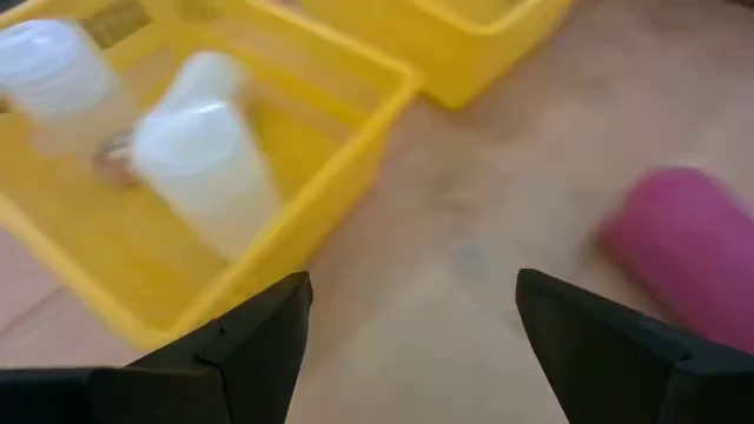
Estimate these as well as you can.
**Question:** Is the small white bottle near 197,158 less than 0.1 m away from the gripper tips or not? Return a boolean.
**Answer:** true

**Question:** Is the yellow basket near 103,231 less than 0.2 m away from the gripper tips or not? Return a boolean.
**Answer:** true

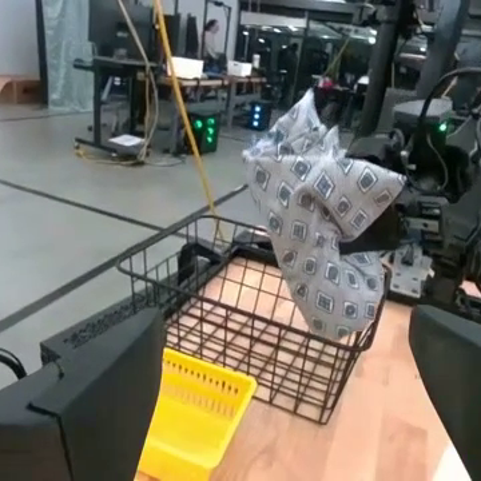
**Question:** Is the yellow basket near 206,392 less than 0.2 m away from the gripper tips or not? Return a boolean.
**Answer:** false

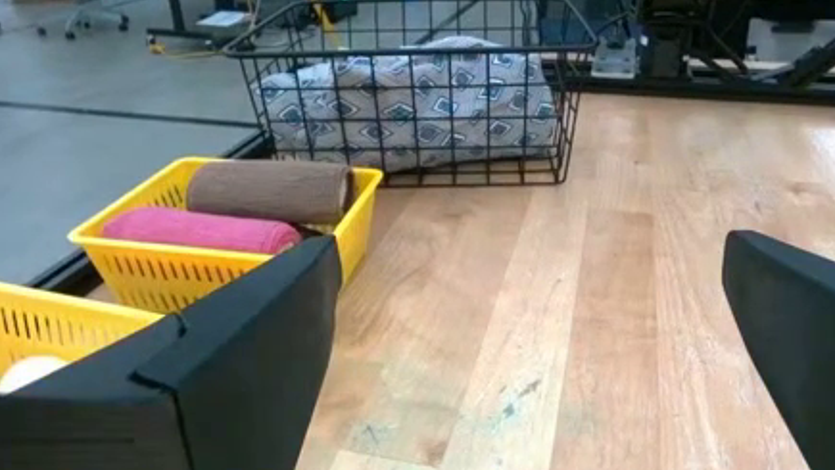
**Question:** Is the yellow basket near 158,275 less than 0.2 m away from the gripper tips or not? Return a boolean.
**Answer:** false

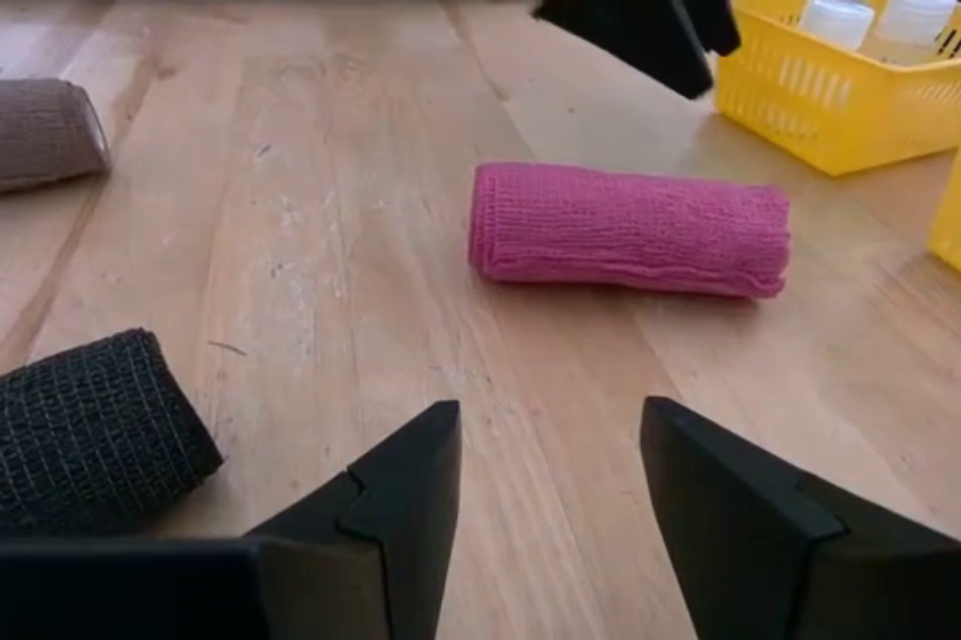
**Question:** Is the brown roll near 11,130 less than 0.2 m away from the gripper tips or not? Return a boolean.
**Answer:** false

